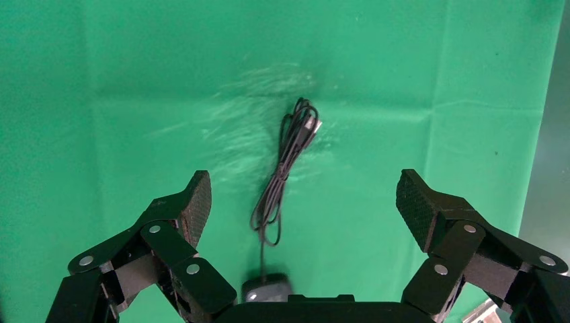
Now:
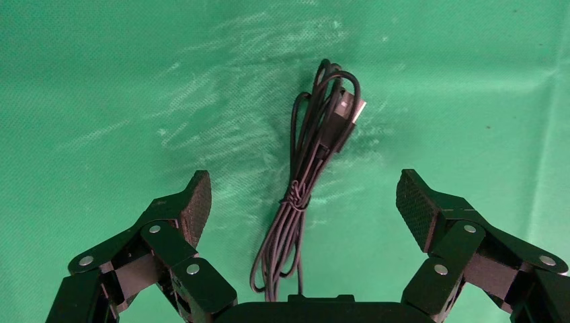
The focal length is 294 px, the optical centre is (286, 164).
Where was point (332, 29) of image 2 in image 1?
[306, 79]
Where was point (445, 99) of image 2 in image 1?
[370, 123]
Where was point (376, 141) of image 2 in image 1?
[328, 145]
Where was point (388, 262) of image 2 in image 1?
[334, 220]
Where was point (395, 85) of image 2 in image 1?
[341, 112]
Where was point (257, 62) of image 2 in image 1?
[263, 95]
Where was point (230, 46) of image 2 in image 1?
[248, 85]
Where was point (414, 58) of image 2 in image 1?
[352, 98]
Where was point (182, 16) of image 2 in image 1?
[223, 67]
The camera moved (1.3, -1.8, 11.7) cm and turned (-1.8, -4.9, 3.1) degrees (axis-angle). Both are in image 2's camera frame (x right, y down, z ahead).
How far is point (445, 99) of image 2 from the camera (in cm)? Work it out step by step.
Same point in image 1: (370, 123)
Lens distortion: small
With the camera's turn undone = (370, 123) rotated by (1.8, 4.9, -3.1) degrees = (396, 107)
Parallax in x = 396 − 445 = -49 px
Pixels from centre = 396 − 286 = 110 px
Depth = (focal length × move right − pixels from centre × move ahead) ÷ parallax = (294 × 1.3 − 110 × 11.7) ÷ (-49) = (382.2 − 1287) ÷ (-49) = -904.8 ÷ (-49) = 18.5 cm
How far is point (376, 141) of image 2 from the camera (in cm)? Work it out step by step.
Same point in image 1: (328, 145)
Lens distortion: small
With the camera's turn undone = (328, 145) rotated by (1.8, 4.9, -3.1) degrees = (353, 132)
Parallax in x = 353 − 376 = -23 px
Pixels from centre = 353 − 286 = 67 px
Depth = (focal length × move right − pixels from centre × move ahead) ÷ parallax = (294 × 1.3 − 67 × 11.7) ÷ (-23) = (382.2 − 783.9) ÷ (-23) = -401.7 ÷ (-23) = 17.5 cm
